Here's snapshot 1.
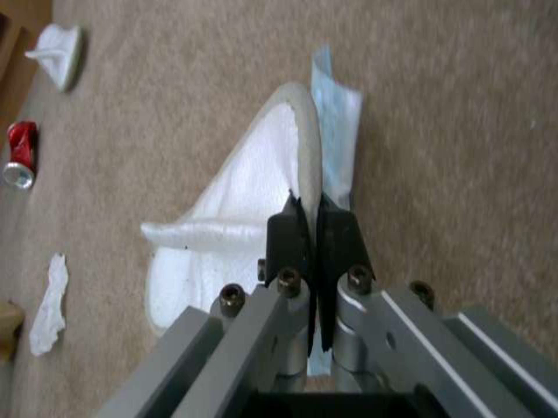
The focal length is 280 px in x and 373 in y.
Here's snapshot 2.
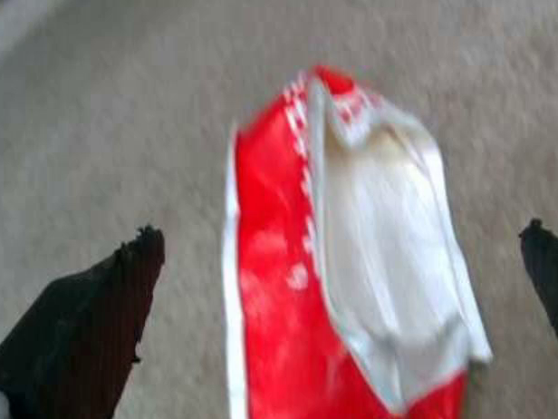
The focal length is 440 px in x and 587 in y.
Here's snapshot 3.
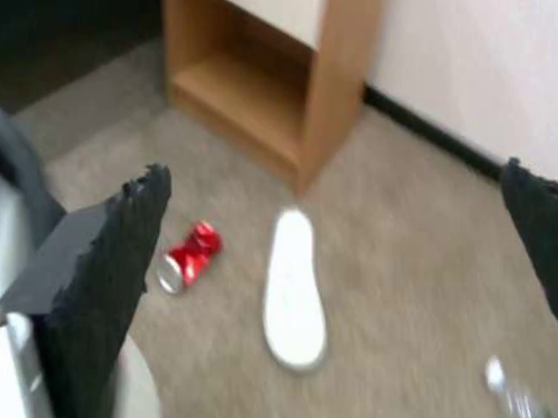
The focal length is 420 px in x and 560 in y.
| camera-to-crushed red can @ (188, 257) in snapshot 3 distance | 0.77 m. |
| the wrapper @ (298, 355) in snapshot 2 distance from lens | 0.15 m. |
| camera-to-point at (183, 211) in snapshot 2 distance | 0.21 m. |
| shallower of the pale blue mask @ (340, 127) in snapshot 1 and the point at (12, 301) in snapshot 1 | The pale blue mask @ (340, 127) in snapshot 1. |
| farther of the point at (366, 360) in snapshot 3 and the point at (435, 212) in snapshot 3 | The point at (435, 212) in snapshot 3. |
